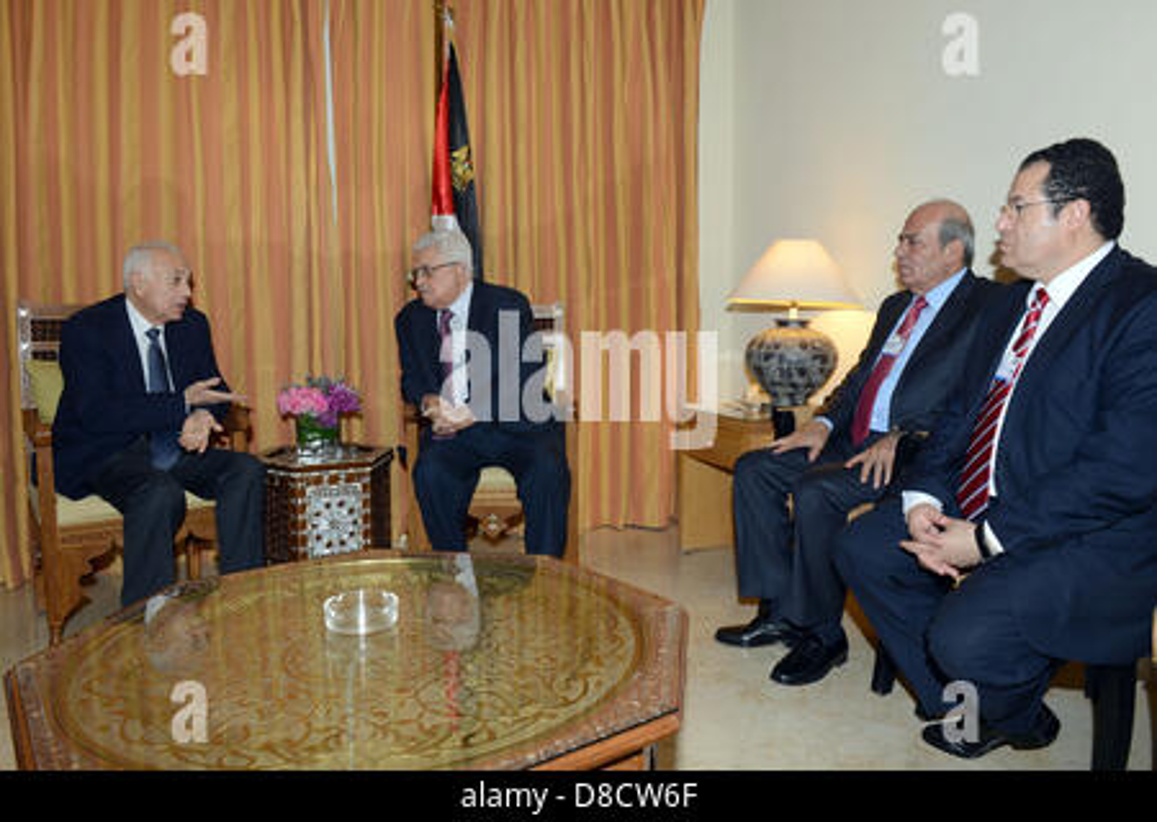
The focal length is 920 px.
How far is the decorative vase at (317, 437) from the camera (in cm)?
343.4
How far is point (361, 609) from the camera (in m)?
1.936
